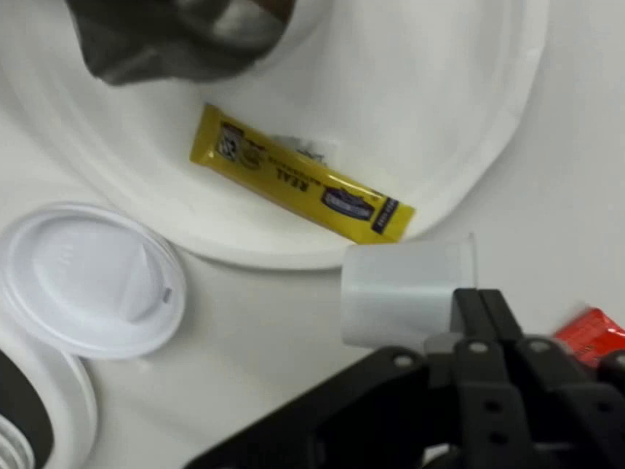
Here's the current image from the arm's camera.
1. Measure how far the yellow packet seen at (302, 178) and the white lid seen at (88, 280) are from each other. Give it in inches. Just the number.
5.2
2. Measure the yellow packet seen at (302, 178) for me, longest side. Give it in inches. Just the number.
4.3
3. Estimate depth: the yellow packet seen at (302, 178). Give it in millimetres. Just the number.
253
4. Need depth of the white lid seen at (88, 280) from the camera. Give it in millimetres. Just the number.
283
